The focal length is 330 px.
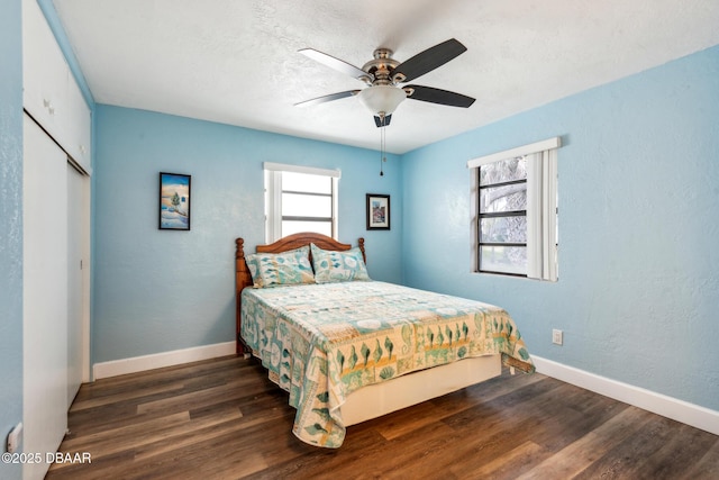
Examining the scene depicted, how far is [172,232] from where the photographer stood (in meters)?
3.27

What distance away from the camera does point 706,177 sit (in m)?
2.13

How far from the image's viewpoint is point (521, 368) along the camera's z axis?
2557 mm

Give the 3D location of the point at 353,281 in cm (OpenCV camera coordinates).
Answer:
(-7, 48, 387)

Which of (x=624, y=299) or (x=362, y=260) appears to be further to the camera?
(x=362, y=260)

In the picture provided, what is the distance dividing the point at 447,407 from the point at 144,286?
2.88m

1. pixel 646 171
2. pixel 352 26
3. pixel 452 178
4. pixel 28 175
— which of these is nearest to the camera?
pixel 28 175

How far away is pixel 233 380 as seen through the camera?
9.37ft

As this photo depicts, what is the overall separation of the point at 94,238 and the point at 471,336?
10.6 feet

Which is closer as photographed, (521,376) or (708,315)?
(708,315)

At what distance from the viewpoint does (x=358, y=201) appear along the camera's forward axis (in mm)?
4418

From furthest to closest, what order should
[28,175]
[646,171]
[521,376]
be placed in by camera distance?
[521,376]
[646,171]
[28,175]

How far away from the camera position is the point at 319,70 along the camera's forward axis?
2.38 m

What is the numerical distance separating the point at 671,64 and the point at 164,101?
3926 mm

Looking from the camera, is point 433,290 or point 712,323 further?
point 433,290

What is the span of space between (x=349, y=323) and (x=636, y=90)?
105 inches

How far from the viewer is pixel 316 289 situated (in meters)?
3.29

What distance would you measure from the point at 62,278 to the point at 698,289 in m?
3.97

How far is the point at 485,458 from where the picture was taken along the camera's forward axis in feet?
6.02

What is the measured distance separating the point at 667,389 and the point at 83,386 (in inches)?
175

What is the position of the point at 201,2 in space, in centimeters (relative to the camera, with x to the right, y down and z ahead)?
(-82, -123, 172)

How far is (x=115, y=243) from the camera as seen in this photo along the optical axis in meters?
3.03

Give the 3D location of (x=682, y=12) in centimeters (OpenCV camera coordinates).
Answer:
(173, -121, 178)
